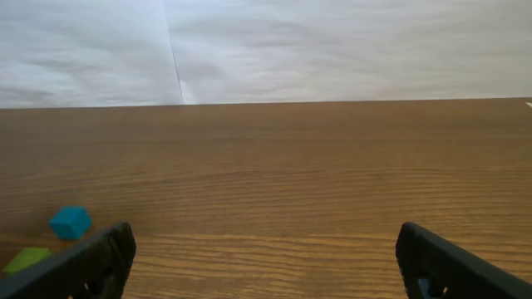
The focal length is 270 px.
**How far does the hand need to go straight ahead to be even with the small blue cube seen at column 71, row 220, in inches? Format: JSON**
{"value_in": 6.2}

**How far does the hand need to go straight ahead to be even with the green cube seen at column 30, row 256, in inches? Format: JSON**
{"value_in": 4.2}

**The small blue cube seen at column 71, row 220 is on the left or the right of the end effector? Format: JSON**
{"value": "left"}

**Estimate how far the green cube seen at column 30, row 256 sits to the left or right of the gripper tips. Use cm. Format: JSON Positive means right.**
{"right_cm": -23.0}

